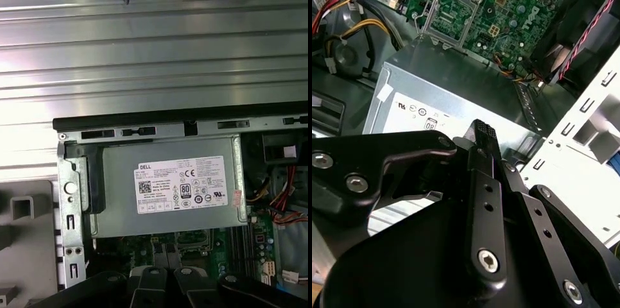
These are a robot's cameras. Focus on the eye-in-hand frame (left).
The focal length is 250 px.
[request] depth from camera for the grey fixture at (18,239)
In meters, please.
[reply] approx. 0.355 m
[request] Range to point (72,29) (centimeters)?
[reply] approx. 38.0 cm
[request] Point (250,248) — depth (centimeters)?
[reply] approx. 35.3 cm
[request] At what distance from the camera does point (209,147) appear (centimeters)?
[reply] approx. 21.9 cm
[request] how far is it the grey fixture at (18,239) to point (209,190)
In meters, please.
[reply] approx. 0.293 m
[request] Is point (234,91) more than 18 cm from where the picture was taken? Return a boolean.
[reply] true
